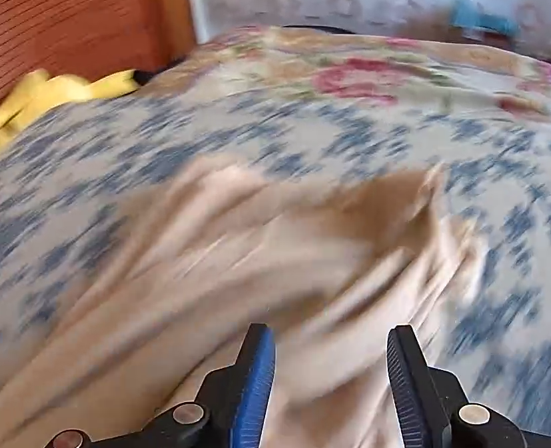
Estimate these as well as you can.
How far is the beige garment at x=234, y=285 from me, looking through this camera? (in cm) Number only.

23.0

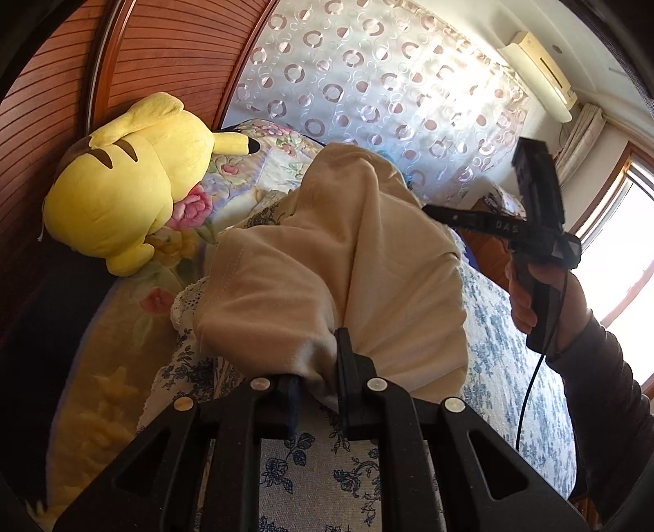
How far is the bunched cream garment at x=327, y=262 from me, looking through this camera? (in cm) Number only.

14.3

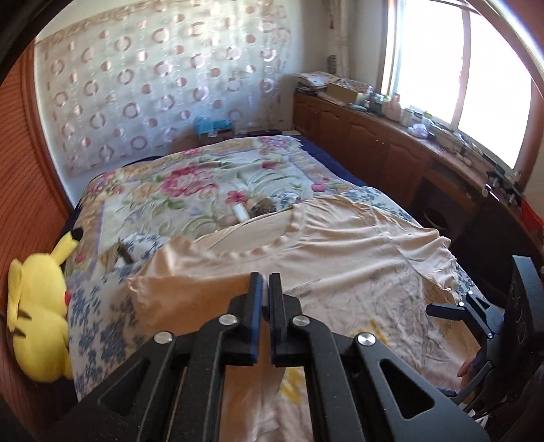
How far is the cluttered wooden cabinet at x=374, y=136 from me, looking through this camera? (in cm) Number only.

124.7

